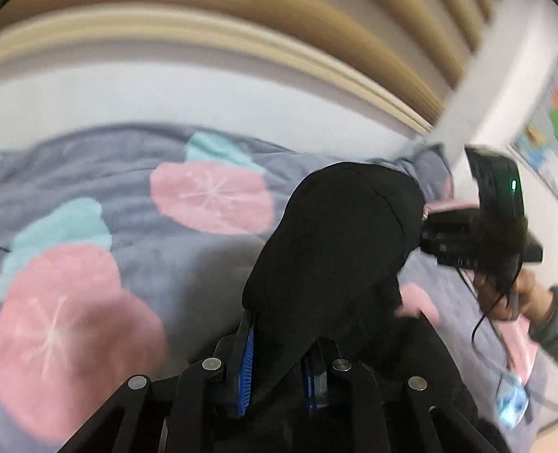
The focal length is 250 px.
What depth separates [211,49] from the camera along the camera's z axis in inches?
14.68

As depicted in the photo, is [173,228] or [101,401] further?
[173,228]

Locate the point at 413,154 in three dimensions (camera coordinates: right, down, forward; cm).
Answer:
(54.1, -30.3, 87.0)

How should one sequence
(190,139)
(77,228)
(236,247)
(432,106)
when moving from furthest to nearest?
(432,106), (190,139), (236,247), (77,228)

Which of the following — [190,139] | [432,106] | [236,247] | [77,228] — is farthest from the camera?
[432,106]

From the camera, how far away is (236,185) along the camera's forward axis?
42.0cm

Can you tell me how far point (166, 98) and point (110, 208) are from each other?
0.868 ft

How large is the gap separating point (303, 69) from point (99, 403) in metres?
0.66

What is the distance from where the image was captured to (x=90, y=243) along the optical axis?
23.2 centimetres

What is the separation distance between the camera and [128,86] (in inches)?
13.69

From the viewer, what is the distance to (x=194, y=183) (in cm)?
37.7

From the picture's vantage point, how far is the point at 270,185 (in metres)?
0.47

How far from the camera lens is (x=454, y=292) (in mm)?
549

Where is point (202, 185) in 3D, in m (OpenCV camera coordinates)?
(-0.122, -0.068, 0.384)

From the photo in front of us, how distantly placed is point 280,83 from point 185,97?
0.686 ft

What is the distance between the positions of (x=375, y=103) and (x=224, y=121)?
42.7cm

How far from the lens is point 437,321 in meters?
0.43

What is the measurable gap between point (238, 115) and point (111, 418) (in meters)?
0.56

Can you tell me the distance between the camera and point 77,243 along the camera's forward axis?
22.2 cm

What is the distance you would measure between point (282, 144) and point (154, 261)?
46.8 cm

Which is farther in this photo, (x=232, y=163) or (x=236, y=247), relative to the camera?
(x=232, y=163)

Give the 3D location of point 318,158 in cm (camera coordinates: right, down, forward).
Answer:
(10.0, -17.5, 61.0)

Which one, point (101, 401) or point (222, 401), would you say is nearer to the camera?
point (222, 401)
